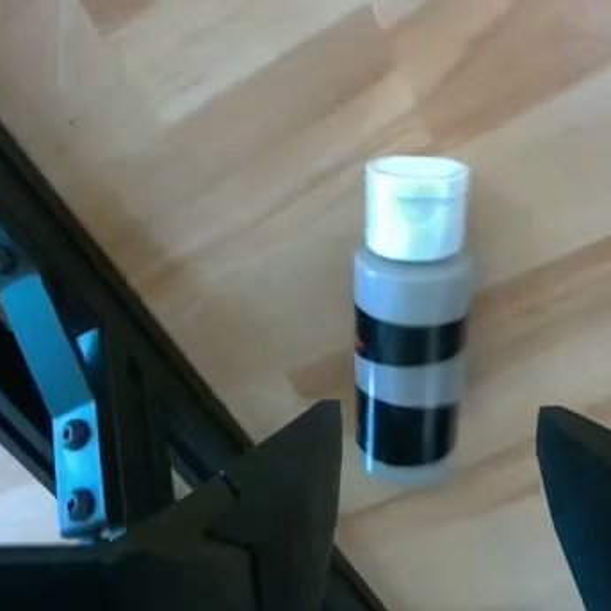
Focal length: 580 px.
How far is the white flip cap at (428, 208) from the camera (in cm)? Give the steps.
Physical span ≈ 2.5 cm
Opposite edges: (366, 208), (465, 208)
Span in pixels = 465 - 366 = 99 px
Distance from the camera = focal length * physical span / span in pixels = 580 * 2.5 / 99 = 14.6 cm
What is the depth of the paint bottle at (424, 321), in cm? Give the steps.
Physical span ≈ 2.9 cm
Opposite edges: (357, 321), (465, 321)
Span in pixels = 465 - 357 = 108 px
Distance from the camera = focal length * physical span / span in pixels = 580 * 2.9 / 108 = 15.6 cm
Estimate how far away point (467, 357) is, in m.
0.194
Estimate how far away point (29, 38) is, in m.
0.155
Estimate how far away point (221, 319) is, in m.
0.195
